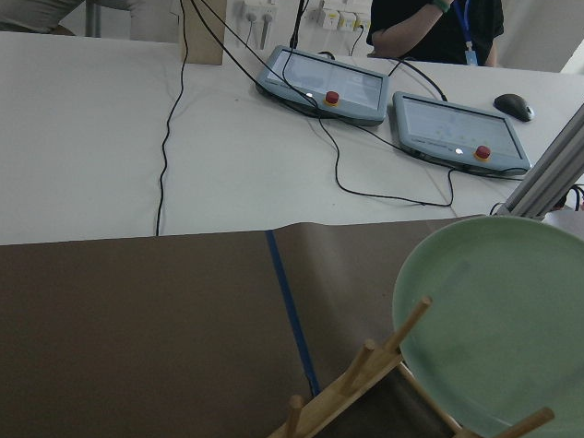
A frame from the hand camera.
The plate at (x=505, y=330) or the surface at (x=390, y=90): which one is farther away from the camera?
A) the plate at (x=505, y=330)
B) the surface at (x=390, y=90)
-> B) the surface at (x=390, y=90)
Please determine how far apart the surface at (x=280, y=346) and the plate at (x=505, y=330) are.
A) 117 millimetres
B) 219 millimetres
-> B) 219 millimetres
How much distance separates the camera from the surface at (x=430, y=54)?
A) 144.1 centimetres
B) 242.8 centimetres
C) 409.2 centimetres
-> A) 144.1 centimetres
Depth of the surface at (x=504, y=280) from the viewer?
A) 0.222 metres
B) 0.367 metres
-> B) 0.367 metres
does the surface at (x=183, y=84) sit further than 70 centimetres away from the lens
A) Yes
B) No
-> A) Yes
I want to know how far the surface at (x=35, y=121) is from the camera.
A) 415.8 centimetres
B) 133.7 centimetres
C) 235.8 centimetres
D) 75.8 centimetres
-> D) 75.8 centimetres
